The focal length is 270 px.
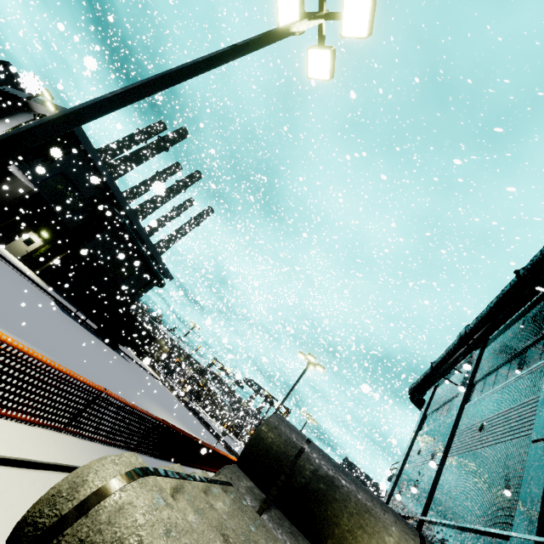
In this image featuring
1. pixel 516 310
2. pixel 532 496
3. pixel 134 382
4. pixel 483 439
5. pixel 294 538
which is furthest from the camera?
pixel 134 382

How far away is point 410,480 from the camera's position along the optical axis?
54.8 ft

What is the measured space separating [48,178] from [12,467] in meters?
27.1

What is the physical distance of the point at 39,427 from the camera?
5379 mm

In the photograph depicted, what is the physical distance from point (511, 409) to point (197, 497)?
1247 cm

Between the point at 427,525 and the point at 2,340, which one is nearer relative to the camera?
the point at 2,340

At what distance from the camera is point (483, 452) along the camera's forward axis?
1046 centimetres

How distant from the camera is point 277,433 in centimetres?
755

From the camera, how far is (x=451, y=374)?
20.1 metres

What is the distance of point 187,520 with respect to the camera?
2168 mm

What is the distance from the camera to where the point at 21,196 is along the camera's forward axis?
2280 cm

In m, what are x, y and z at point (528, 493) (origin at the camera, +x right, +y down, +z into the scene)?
(6.50, 5.61, 6.89)

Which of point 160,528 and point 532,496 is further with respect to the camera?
point 532,496

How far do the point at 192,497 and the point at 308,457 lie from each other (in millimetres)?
5272

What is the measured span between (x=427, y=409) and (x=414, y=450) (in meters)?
3.74

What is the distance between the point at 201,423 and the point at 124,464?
43.1m

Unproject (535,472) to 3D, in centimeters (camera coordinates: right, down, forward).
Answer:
(682, 517, 703)

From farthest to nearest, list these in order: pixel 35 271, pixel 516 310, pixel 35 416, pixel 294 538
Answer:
pixel 35 271 > pixel 516 310 > pixel 294 538 > pixel 35 416

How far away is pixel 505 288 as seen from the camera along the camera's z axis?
39.0 feet

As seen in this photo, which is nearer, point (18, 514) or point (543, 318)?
point (18, 514)

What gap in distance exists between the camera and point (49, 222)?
2502 cm

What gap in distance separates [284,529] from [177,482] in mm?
4495

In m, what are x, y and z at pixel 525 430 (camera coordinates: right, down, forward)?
(8.13, 5.08, 8.72)
